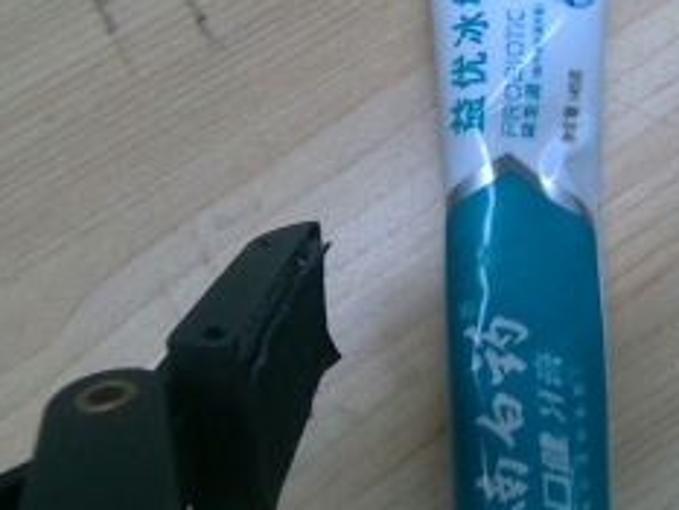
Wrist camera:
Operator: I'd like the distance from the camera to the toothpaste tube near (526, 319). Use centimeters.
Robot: 12.0 centimeters
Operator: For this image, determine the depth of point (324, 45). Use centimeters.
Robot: 15.5 centimeters
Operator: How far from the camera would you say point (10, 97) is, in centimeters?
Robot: 17.0 centimeters
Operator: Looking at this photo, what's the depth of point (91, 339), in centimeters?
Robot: 16.1 centimeters
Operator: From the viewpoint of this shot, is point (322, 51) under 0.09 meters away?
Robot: No
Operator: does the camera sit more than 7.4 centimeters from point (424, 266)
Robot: Yes
